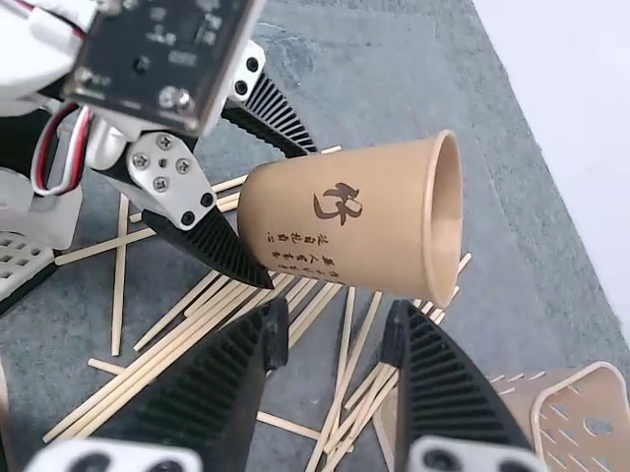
Could you tell me how far apart the spot at (x=64, y=434) and the spot at (x=533, y=432) really are? (in inches) Use a full sentence.
Between the spot at (x=64, y=434) and the spot at (x=533, y=432), the distance is 10 inches.

Work out how far the spot at (x=417, y=433) is from the camera's viewpoint. (in inches) Use a full sentence.
Seen from the camera, the spot at (x=417, y=433) lies at a depth of 3 inches.

Where along the depth axis is the spot at (x=64, y=434), counting from the camera? (in inches) Use a full sentence.
The picture puts the spot at (x=64, y=434) at a depth of 10 inches.

